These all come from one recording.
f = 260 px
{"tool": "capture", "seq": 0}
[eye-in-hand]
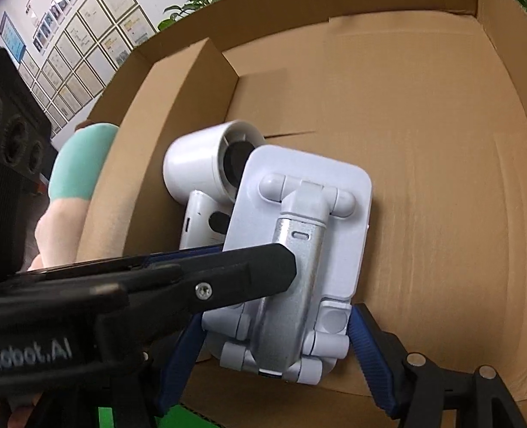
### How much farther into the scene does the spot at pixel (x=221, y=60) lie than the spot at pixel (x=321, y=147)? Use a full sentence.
Taking the spot at pixel (x=321, y=147) as the reference, the spot at pixel (x=221, y=60) is farther away by 5.0 centimeters.

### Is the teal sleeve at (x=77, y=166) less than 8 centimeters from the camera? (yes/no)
No.

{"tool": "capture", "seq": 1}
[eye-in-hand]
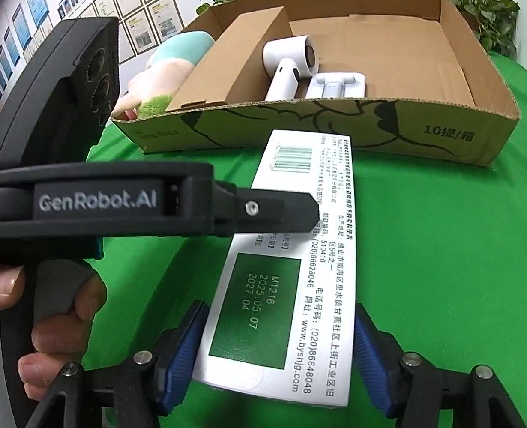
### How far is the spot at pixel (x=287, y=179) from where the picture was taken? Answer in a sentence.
The distance from the camera to the spot at pixel (x=287, y=179) comes out to 14.7 centimeters.

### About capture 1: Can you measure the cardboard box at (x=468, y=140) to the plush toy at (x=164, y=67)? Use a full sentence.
The estimated distance from the plush toy at (x=164, y=67) to the cardboard box at (x=468, y=140) is 32.2 centimeters.

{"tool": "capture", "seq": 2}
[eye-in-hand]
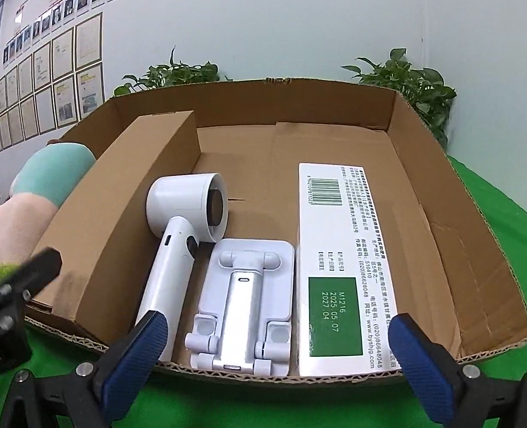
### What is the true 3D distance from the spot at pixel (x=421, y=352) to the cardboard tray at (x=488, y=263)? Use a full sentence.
Measured point to point, the spot at pixel (x=421, y=352) and the cardboard tray at (x=488, y=263) are 12.0 centimeters apart.

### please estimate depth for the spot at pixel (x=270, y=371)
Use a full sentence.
The range from the camera to the spot at pixel (x=270, y=371) is 13.2 centimeters.

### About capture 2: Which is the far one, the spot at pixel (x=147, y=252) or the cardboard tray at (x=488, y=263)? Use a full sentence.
Of the pair the spot at pixel (x=147, y=252) and the cardboard tray at (x=488, y=263), the one farther out is the spot at pixel (x=147, y=252).

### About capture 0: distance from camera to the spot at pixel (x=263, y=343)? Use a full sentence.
The range from the camera to the spot at pixel (x=263, y=343) is 9.7 centimeters.

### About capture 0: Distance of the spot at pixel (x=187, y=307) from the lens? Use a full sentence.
The distance between the lens and the spot at pixel (x=187, y=307) is 6.8 centimeters.

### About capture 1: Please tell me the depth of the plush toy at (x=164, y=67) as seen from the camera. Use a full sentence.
The distance from the camera to the plush toy at (x=164, y=67) is 26.7 centimeters.

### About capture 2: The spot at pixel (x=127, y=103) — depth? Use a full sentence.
Looking through the camera, the spot at pixel (x=127, y=103) is about 37.4 centimeters away.

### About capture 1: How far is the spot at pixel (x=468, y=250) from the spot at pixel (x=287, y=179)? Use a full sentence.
The actual distance between the spot at pixel (x=468, y=250) and the spot at pixel (x=287, y=179) is close to 12.9 centimeters.

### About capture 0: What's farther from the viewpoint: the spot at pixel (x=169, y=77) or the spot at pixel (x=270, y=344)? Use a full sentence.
When the spot at pixel (x=169, y=77) and the spot at pixel (x=270, y=344) are compared by camera distance, the farther is the spot at pixel (x=169, y=77).

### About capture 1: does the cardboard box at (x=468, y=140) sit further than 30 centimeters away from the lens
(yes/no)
No.

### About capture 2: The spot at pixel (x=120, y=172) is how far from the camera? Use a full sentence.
The camera sees the spot at pixel (x=120, y=172) at a depth of 20.9 centimeters.

